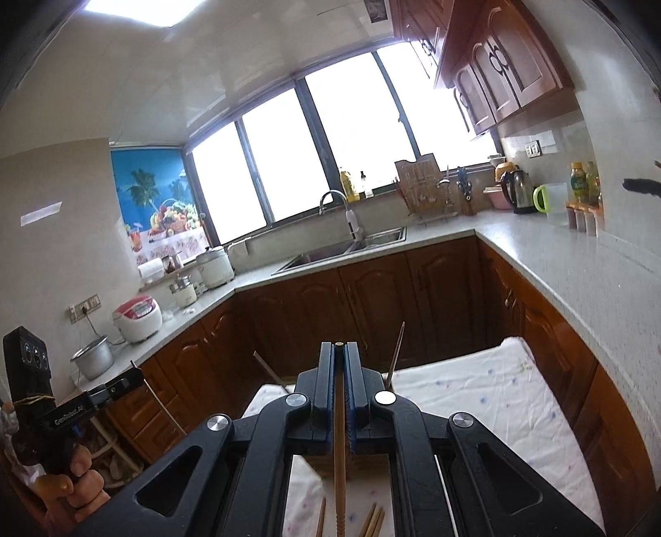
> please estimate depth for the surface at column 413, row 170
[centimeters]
126.9 centimeters
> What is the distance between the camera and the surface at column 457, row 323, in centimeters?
110.2 centimeters
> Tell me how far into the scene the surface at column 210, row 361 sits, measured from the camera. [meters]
1.137 meters
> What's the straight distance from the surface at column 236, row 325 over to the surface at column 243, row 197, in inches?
42.3 inches
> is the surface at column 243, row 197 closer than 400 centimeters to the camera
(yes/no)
yes
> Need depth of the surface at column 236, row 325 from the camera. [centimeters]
137.7 centimeters
